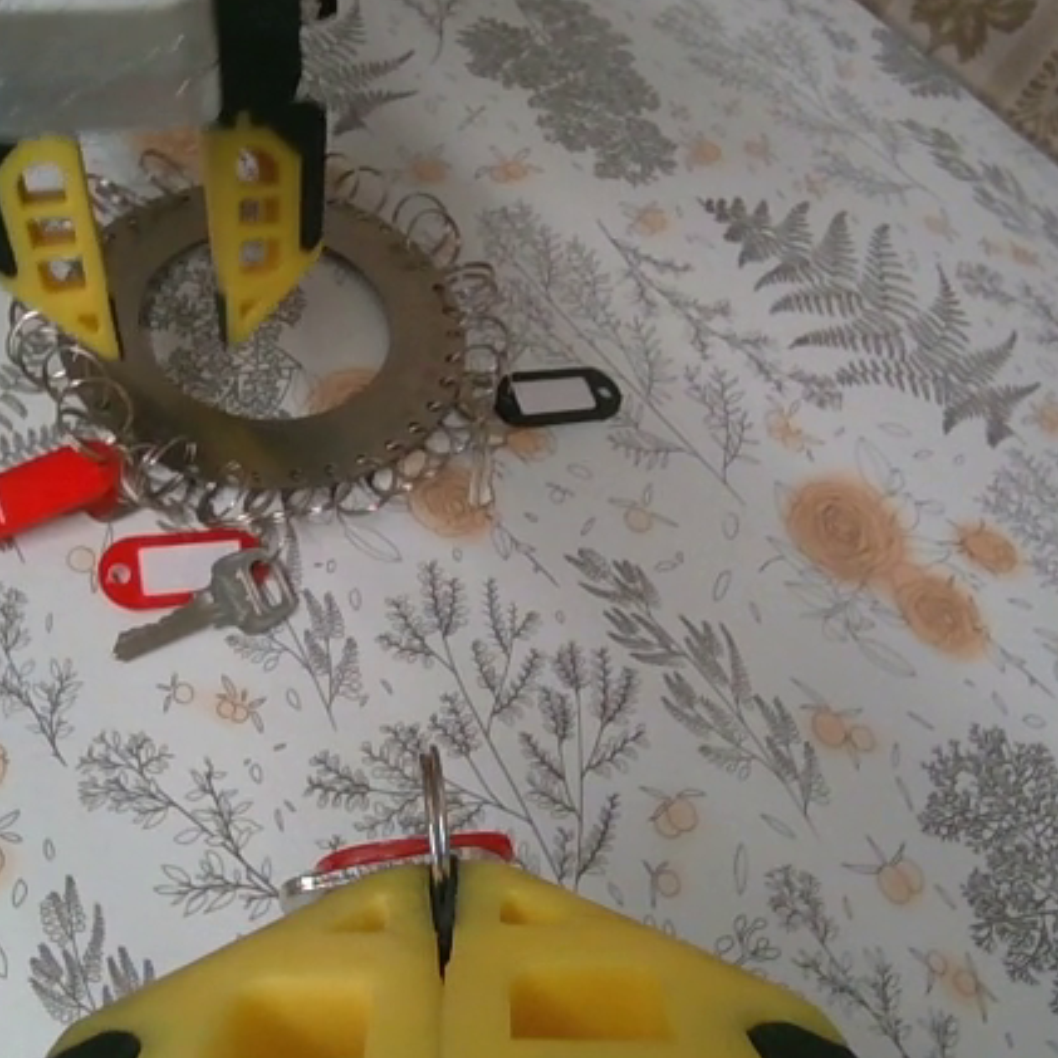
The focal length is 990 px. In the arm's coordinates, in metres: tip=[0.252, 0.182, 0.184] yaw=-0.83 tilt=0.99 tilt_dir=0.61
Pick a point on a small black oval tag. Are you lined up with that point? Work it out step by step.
Small black oval tag: pixel (559, 395)
Where the gripper would land if it went straight down: (301, 1046)
Offset right in the picture ≈ 0.081 m
Offset up in the picture ≈ 0.208 m
Picture right, in the arm's axes = (cos(yaw), sin(yaw)) = (cos(-0.83), sin(-0.83)) = (0.675, -0.738)
Picture up, in the arm's axes = (-sin(yaw), cos(yaw)) = (0.738, 0.675)
Move = offset right · picture right + offset up · picture up = 0.081 · (0.675, -0.738) + 0.208 · (0.738, 0.675) = (0.208, 0.081) m
Target = tip + move = (0.252, 0.182) + (0.208, 0.081) = (0.460, 0.263) m
Distance to move = √(0.208² + 0.081²) = 0.223 m
Lined up (within 0.02 m)? 0.223 ≥ 0.02, so no
